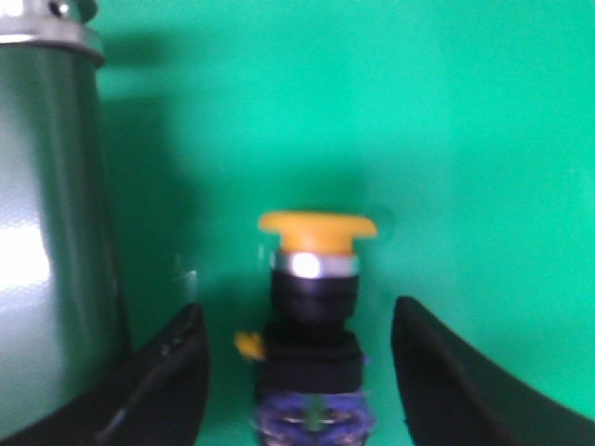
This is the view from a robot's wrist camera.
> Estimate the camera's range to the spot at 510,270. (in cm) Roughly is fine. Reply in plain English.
The distance between the lens and the spot at 510,270 is 17 cm.
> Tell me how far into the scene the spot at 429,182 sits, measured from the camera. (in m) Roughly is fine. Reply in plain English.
The distance from the camera to the spot at 429,182 is 0.17 m.
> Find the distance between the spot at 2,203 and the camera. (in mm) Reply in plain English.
From the viewpoint of this photo, the spot at 2,203 is 97 mm away.
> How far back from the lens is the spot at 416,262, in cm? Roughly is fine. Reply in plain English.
In this image, the depth of the spot at 416,262 is roughly 16 cm.
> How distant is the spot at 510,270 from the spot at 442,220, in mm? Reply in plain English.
Straight-line distance, the spot at 442,220 to the spot at 510,270: 31 mm.
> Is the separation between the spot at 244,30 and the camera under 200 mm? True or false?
true
